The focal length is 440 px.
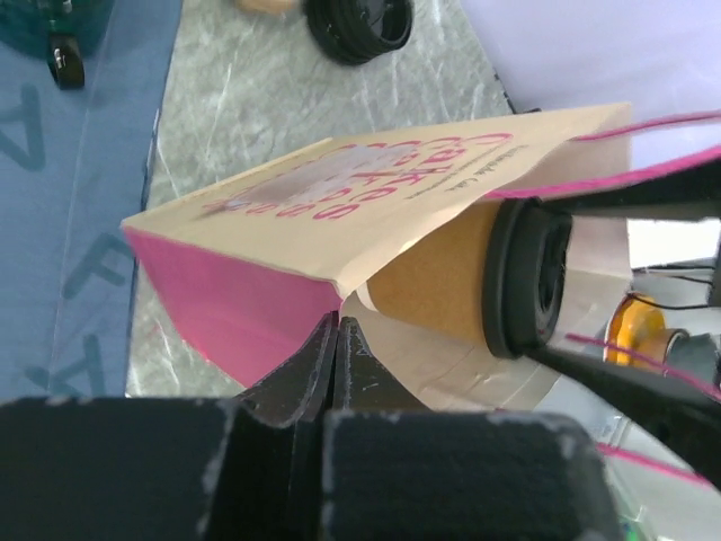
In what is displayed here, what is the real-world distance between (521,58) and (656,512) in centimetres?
83.3

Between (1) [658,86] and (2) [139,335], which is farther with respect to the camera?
(1) [658,86]

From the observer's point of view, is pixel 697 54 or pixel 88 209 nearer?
pixel 88 209

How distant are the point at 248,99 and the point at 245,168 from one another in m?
0.066

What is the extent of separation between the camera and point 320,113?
0.456 meters

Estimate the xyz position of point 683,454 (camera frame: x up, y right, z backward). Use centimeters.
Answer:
(-6.3, 11.3, -15.2)

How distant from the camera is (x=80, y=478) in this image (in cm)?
3.0

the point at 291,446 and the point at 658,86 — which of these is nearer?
the point at 291,446

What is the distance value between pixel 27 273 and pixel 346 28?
337 mm

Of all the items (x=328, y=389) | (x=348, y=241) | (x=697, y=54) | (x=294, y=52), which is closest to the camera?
(x=328, y=389)

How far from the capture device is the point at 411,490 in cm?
3.0

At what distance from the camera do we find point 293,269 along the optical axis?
0.469 ft

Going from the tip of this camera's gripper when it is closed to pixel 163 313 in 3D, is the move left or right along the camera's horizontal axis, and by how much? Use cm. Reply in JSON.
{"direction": "left", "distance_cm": 15.7}

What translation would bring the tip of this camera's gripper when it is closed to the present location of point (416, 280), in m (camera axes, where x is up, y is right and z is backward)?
(0.014, 0.036, -0.085)

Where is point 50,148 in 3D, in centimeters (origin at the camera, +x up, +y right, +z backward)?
(9.2, -22.6, -31.9)

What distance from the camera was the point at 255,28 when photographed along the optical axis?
0.417 meters

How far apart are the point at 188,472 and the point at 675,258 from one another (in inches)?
17.94

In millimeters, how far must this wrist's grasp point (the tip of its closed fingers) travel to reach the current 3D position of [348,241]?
28

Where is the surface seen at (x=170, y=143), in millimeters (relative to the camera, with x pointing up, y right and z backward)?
(110, -160, -372)

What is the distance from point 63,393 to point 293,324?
0.852ft

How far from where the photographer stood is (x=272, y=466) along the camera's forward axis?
1.92 inches

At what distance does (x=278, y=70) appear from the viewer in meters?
0.431

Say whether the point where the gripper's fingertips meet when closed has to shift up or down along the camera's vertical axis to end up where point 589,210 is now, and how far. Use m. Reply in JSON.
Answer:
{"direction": "up", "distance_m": 0.047}

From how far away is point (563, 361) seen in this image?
0.201 m

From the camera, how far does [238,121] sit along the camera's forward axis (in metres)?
0.406

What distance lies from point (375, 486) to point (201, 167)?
15.61 inches

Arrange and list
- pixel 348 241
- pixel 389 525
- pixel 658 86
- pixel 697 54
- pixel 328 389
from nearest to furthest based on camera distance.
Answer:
pixel 389 525 < pixel 328 389 < pixel 348 241 < pixel 697 54 < pixel 658 86
